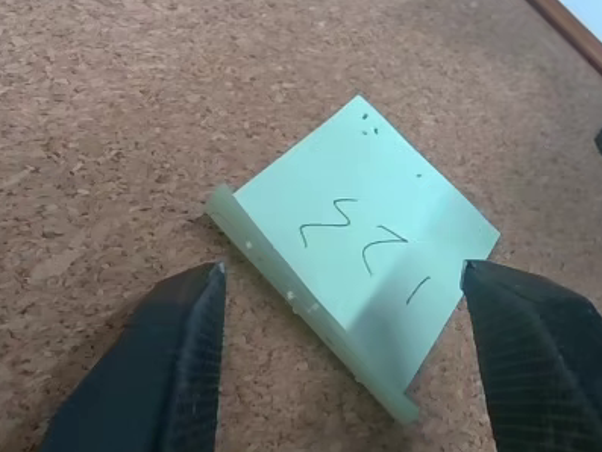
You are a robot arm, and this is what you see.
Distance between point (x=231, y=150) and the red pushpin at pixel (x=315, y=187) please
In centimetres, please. I'd need a view that shows the red pushpin, and this one doesn't.
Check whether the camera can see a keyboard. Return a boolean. False
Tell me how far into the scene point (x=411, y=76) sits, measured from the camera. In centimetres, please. Point (x=411, y=76) sits about 17.0 cm away.
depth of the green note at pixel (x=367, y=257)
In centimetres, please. Estimated at 12.7 cm.
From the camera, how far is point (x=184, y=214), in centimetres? Roughly 11.2 cm.
